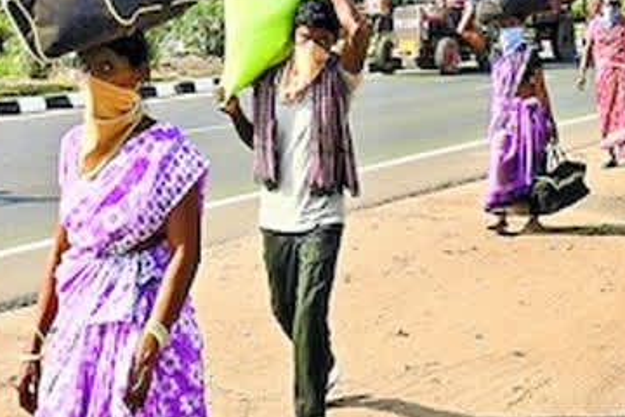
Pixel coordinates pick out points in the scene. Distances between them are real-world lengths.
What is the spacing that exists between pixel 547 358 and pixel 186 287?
11.7 feet

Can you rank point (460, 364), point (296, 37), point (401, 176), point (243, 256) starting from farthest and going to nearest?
point (401, 176), point (243, 256), point (460, 364), point (296, 37)

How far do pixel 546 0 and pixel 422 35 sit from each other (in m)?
20.0

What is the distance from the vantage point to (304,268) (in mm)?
5533

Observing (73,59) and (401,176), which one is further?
(401,176)

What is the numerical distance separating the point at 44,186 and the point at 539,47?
17.7 ft

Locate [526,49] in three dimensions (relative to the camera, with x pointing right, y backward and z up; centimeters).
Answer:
(137, -1013, 101)

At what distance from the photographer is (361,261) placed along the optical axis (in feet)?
31.3

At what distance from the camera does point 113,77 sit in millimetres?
3706

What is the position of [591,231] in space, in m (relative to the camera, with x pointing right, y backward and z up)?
(1.84, -10.40, -0.15)

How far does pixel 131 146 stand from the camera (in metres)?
3.71

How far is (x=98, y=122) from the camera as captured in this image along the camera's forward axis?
3.75 m

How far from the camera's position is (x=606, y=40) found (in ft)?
44.9

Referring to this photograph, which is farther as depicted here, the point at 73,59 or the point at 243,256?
the point at 243,256

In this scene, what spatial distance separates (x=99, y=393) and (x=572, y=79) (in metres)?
25.3

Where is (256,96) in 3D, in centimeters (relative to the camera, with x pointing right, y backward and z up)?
(-20, -565, 40)

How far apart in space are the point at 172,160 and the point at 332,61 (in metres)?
1.90

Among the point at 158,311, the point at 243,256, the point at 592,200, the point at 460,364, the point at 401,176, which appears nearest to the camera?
the point at 158,311

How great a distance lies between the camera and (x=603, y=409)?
20.1ft

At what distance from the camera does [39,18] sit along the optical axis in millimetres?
3588

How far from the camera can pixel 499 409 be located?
6148mm

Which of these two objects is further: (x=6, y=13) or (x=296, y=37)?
(x=296, y=37)

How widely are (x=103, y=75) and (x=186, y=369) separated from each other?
2.35 ft
